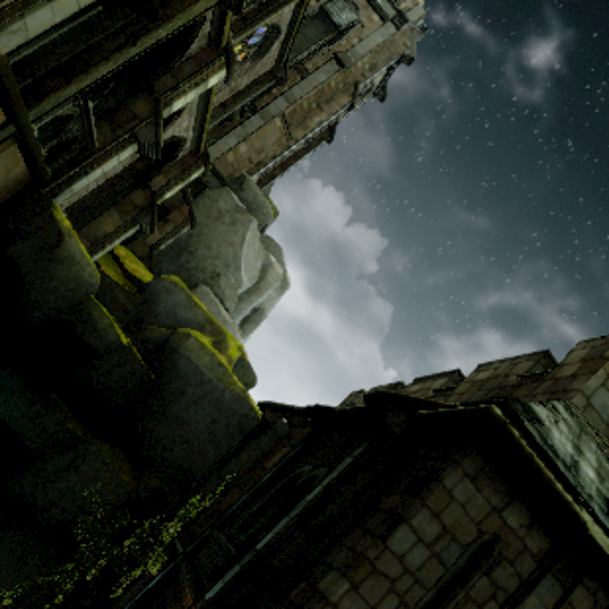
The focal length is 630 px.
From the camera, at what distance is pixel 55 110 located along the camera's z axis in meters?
12.7

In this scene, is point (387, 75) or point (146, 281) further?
point (387, 75)

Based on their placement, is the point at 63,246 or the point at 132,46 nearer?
the point at 132,46

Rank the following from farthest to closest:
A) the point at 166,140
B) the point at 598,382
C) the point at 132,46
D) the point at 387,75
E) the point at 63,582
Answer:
the point at 387,75, the point at 166,140, the point at 63,582, the point at 132,46, the point at 598,382

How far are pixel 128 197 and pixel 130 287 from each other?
3.70 meters

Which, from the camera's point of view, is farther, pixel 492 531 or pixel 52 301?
pixel 52 301

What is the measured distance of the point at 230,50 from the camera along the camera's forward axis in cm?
1621

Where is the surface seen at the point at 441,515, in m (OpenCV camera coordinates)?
(1.62, 2.53, 7.20)

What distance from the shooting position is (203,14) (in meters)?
13.8

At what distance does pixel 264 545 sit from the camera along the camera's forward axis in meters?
8.52

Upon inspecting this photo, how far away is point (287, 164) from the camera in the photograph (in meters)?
38.4

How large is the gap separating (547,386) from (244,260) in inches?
867

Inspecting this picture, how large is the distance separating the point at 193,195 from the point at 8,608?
2033cm

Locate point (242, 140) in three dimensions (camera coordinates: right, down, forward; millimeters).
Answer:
(-3007, -7867, 32086)

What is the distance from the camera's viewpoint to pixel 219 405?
1971cm

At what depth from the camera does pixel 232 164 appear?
107 feet

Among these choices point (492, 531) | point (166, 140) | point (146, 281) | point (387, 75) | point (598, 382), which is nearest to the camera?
point (492, 531)

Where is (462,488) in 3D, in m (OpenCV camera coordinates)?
(1.91, 2.24, 7.33)

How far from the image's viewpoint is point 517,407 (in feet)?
25.4

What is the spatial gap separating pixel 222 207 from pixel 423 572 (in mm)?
24929

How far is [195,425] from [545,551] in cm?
1368

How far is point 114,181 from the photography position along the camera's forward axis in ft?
89.4

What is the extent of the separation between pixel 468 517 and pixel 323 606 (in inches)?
79.9
